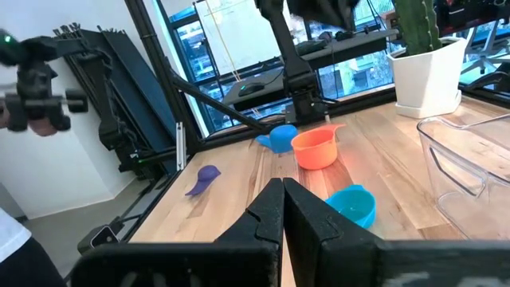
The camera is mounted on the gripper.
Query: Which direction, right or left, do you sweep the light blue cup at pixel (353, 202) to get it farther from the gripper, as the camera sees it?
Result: right
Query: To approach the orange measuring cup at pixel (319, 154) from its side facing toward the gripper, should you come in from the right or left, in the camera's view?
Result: left
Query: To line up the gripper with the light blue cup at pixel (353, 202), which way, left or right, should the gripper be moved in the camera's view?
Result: right
